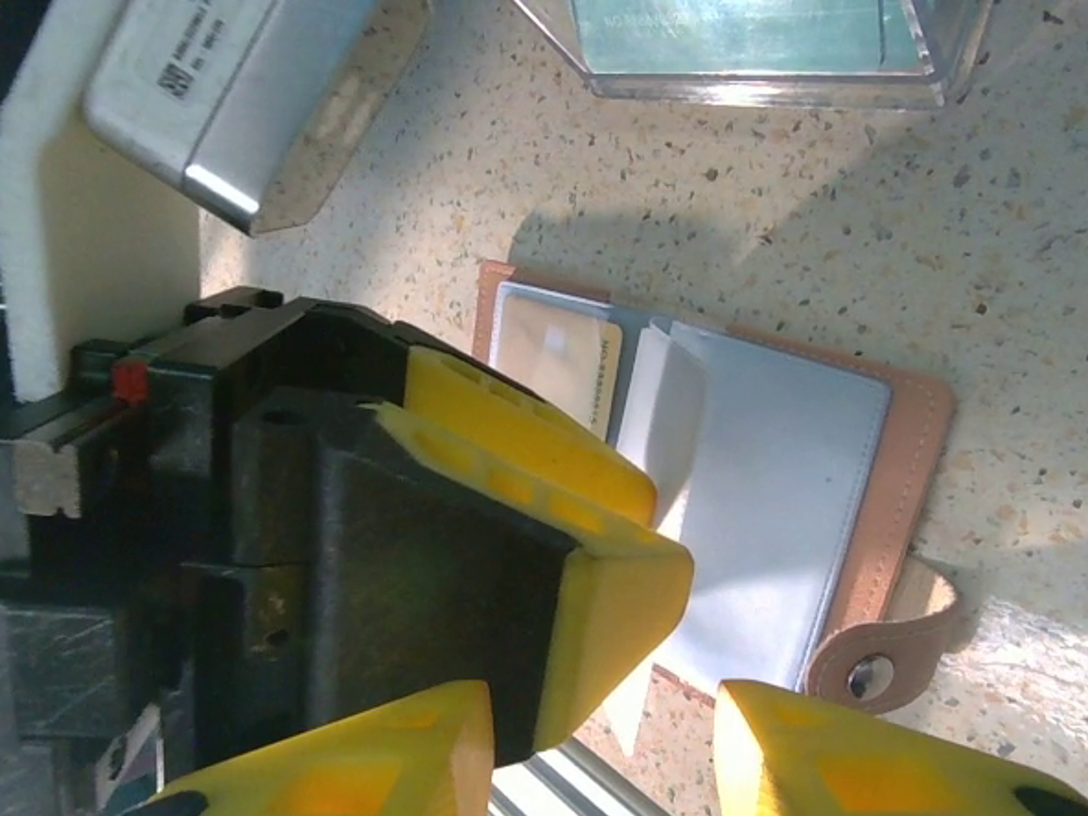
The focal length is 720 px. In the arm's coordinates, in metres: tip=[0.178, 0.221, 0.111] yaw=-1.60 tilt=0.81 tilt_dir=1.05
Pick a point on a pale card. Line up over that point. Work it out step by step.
Pale card: pixel (555, 360)
Spot straight below the gripper: (887, 567)
Gap right in the picture ~ -0.100 m
Gap up in the picture ~ 0.048 m
Picture right, in the arm's axes = (cos(yaw), sin(yaw)) = (cos(-1.60), sin(-1.60)) = (-0.029, -1.000)
Picture up, in the arm's axes = (-sin(yaw), cos(yaw)) = (1.000, -0.029)
Move = gap right * picture right + gap up * picture up = -0.100 * (-0.029, -1.000) + 0.048 * (1.000, -0.029) = (0.051, 0.099) m
Goal = tip + move = (0.178, 0.221) + (0.051, 0.099) = (0.229, 0.320) m
Length of the move = sqrt(0.051**2 + 0.099**2) = 0.111 m
Lined up to begin with (within 0.02 m)? 0.111 >= 0.02, so no
